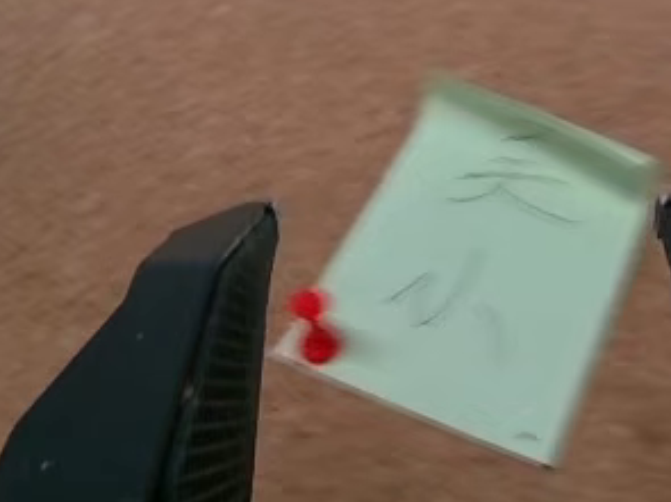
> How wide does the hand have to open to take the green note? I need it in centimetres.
5.3 cm
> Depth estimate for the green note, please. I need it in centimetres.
17.1 cm
